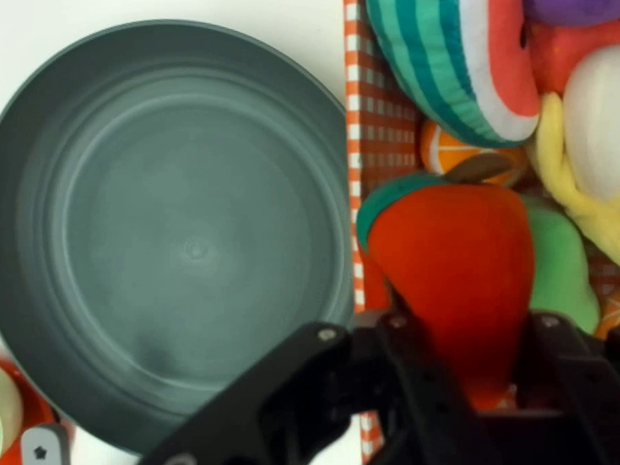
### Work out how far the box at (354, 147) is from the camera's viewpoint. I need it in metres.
Approximately 0.187 metres

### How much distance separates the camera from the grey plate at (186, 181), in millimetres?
Approximately 308 millimetres

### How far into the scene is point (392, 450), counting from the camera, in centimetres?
Approximately 8.7 centimetres

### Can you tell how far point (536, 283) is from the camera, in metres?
Approximately 0.212 metres

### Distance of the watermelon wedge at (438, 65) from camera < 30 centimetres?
Yes

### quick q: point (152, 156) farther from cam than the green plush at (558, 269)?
Yes

